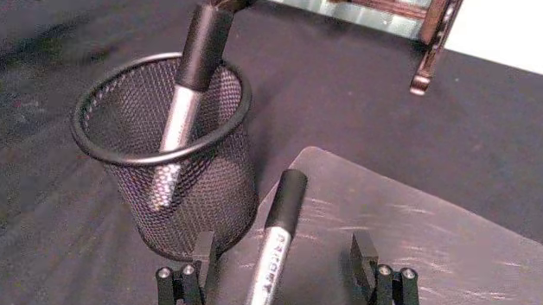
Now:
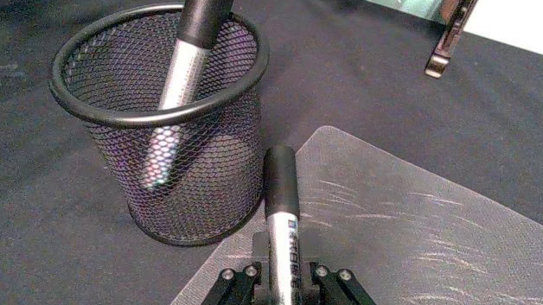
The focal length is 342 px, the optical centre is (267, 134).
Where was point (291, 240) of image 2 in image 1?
[276, 252]
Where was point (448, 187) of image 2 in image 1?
[423, 198]
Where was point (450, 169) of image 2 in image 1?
[426, 182]
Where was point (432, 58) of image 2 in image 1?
[415, 78]
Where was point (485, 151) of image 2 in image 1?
[459, 163]
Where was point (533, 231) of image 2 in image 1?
[498, 235]
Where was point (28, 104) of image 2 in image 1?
[50, 137]
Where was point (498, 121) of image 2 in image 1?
[473, 134]
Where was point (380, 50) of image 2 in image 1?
[365, 71]
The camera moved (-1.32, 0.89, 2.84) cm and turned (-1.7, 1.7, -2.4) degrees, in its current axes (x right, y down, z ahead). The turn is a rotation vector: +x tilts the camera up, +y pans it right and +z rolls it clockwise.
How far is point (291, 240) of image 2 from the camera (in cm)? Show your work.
In image 1: (276, 252)
Lens distortion: small
Corrected for the turn = (276, 252) rotated by (1.7, -1.7, 2.4) degrees = (261, 241)
Parallax in x = 261 - 291 = -30 px
Pixels from centre = 261 - 267 = -6 px
Depth = (focal length × move right - pixels from centre × move ahead) / parallax = (342 × (-1.32) - (-6) × 2.84) / (-30) = (-451.44 - (-17.04)) / (-30) = -434.4 / (-30) = 14.5 cm
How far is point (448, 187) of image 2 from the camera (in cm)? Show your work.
In image 1: (423, 198)
Lens distortion: small
Corrected for the turn = (423, 198) rotated by (1.7, -1.7, 2.4) degrees = (408, 193)
Parallax in x = 408 - 448 = -40 px
Pixels from centre = 408 - 267 = 141 px
Depth = (focal length × move right - pixels from centre × move ahead) / parallax = (342 × (-1.32) - 141 × 2.84) / (-40) = (-451.44 - 400.44) / (-40) = -851.88 / (-40) = 21.3 cm
